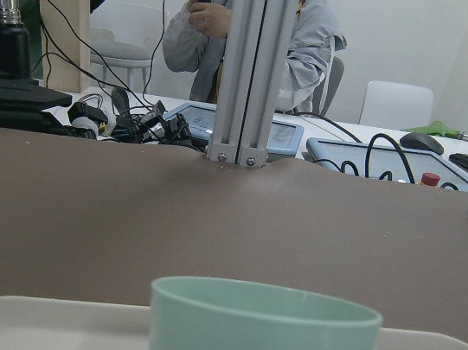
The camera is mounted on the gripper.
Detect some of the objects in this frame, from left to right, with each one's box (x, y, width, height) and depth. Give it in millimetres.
1. black plastic object: [67, 102, 41, 22]; 621 mm
2. black plastic object: [111, 86, 19, 29]; 819 mm
3. silver aluminum post: [208, 0, 90, 167]; 404 mm
4. white chair: [359, 80, 75, 50]; 1824 mm
5. black computer mouse: [400, 132, 44, 23]; 1027 mm
6. red bottle cap: [420, 172, 20, 15]; 702 mm

